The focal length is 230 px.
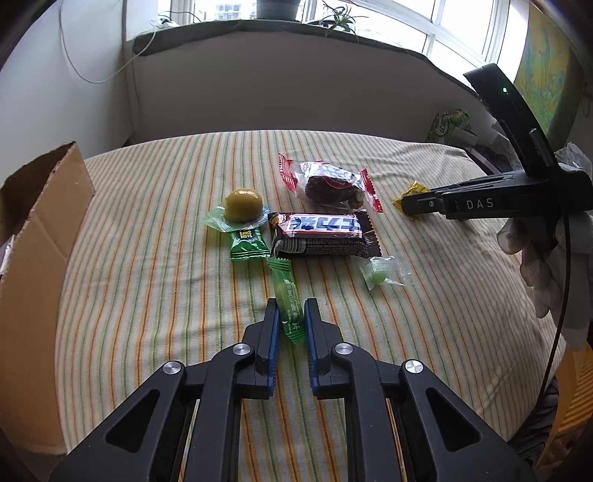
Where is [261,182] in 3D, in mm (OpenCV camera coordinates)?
(-27, -57, 197)

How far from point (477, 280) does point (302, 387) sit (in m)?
0.179

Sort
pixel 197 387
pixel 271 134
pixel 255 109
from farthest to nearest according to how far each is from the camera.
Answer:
pixel 255 109
pixel 271 134
pixel 197 387

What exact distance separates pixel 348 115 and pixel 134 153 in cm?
66.7

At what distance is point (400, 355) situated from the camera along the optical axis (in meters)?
0.113

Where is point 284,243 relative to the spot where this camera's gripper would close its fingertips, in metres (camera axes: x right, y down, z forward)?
(-0.004, -0.037, 0.008)

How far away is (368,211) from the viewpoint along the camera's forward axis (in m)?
0.191

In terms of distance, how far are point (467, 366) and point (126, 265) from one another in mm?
251

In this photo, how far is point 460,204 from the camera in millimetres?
131

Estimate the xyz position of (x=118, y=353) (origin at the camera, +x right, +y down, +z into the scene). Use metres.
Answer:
(-0.098, 0.061, 0.090)

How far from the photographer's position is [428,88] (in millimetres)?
578

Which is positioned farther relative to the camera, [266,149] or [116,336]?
[266,149]

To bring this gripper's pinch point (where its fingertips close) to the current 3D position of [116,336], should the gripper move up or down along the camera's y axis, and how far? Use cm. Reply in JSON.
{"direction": "down", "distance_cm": 1.9}

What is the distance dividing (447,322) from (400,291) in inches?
1.81

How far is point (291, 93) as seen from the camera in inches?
22.36

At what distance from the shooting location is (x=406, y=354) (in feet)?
0.375

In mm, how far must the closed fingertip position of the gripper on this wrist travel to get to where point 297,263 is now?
30

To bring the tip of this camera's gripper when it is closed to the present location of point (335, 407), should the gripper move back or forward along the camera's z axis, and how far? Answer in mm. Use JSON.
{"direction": "back", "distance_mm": 37}

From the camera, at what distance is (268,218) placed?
0.158 meters

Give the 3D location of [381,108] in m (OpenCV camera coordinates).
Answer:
(0.312, -0.478, 0.644)

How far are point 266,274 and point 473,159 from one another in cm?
86.6

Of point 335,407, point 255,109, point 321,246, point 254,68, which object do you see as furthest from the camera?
point 255,109

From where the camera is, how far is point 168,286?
126 mm

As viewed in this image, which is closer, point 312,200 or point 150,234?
point 150,234

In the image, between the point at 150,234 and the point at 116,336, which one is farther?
the point at 150,234

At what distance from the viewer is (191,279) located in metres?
0.132

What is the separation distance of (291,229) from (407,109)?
828 millimetres
